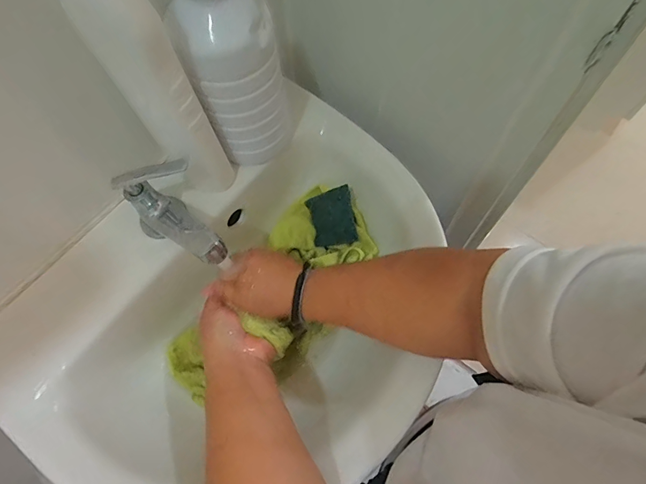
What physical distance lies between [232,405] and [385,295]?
0.155 m

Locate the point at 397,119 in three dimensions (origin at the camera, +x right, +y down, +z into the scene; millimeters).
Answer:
(95, -158, 504)

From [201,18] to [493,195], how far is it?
1.333 feet

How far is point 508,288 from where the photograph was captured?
0.829 ft

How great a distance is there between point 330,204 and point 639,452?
0.375m

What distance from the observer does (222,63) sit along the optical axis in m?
0.333

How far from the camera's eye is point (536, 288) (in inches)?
9.29

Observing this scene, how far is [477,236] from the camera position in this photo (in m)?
0.590

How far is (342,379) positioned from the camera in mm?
436

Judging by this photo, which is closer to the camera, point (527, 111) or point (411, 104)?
point (527, 111)

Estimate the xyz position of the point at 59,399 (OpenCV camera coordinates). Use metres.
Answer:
(-0.256, 0.153, 0.380)

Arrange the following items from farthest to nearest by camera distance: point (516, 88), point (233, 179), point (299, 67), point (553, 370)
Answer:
point (299, 67) → point (233, 179) → point (516, 88) → point (553, 370)

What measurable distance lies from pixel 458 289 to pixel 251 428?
194 mm

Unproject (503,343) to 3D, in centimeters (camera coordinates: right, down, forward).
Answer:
(11.7, 6.6, 25.4)

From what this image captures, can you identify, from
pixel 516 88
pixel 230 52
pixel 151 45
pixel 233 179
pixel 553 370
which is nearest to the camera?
pixel 553 370

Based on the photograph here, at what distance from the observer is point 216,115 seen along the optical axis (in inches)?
15.27

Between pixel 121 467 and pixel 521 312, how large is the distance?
37.6 cm

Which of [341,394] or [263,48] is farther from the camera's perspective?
[341,394]

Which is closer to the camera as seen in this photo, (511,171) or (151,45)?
(151,45)

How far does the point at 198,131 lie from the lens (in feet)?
1.203

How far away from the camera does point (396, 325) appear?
1.097 feet

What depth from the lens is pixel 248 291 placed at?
39.2 centimetres

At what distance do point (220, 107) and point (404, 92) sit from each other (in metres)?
0.220
